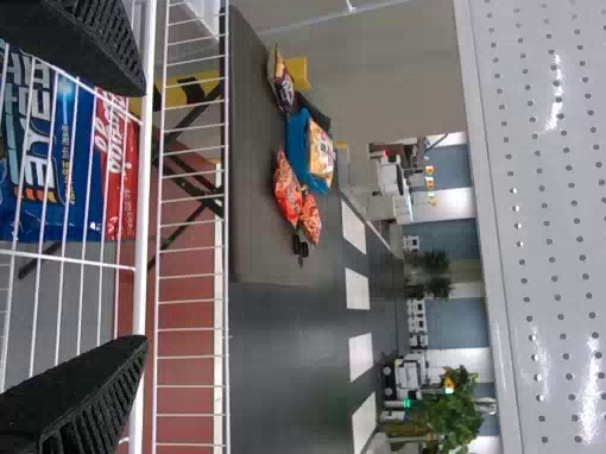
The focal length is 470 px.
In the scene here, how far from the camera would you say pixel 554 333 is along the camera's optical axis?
1.212 ft

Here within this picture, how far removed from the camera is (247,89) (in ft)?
4.364

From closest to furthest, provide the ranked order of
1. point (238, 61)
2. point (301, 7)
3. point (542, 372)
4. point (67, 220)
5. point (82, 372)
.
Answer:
point (82, 372) → point (542, 372) → point (67, 220) → point (238, 61) → point (301, 7)

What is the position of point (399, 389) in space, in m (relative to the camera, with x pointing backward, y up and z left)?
(-8.111, -2.825, -1.689)

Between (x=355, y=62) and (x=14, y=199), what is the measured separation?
1503 mm

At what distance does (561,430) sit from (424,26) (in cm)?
158.4

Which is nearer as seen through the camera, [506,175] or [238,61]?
[506,175]

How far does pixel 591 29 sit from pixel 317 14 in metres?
1.445

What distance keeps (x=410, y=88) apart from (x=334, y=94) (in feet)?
1.012

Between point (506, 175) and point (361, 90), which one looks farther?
point (361, 90)

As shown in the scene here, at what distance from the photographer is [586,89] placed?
1.311 ft

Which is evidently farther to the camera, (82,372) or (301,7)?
(301,7)

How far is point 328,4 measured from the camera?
5.547ft

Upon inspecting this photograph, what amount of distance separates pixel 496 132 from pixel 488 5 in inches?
5.16

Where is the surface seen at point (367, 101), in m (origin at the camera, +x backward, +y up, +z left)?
(-1.945, 0.529, -0.274)

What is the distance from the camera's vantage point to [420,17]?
64.74 inches

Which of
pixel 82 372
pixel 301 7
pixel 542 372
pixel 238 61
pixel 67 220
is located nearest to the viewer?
pixel 82 372

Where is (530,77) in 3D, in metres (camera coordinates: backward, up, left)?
(-0.413, 0.138, -0.209)

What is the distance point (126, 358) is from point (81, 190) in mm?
369

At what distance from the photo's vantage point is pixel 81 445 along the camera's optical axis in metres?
0.121

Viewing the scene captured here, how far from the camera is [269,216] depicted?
1.396m

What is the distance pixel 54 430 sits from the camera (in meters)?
0.112

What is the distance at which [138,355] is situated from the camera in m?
0.156
